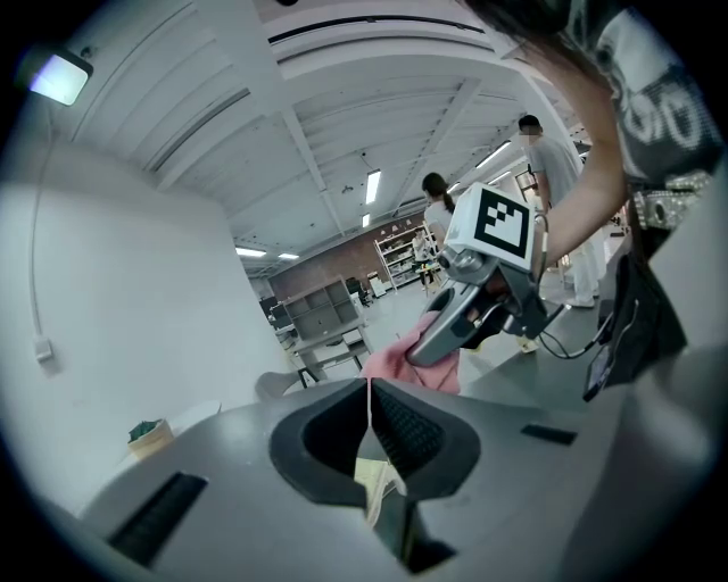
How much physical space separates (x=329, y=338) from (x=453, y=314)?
6.594 ft

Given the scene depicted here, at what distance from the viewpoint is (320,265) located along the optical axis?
4.83 metres

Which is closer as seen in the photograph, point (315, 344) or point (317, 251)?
point (315, 344)

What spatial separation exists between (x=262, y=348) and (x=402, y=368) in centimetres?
193.1

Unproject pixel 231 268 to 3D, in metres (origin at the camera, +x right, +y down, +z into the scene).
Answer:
(-1.488, -0.276, 1.643)

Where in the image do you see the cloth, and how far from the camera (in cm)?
(393,364), 17.0 cm

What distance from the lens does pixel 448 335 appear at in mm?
152

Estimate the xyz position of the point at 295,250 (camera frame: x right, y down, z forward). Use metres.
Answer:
(-1.893, -1.178, 4.468)

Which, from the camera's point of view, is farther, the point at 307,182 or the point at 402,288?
the point at 402,288

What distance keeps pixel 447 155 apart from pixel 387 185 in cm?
149.5

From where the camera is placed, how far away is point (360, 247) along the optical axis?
4799 mm

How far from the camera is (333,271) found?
486.2 centimetres

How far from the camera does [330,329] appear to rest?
2.27 metres

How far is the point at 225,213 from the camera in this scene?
2017 millimetres

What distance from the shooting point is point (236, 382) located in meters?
1.12

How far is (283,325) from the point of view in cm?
396.4

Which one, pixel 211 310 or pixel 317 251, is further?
pixel 317 251

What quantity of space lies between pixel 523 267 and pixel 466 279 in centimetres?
5.3
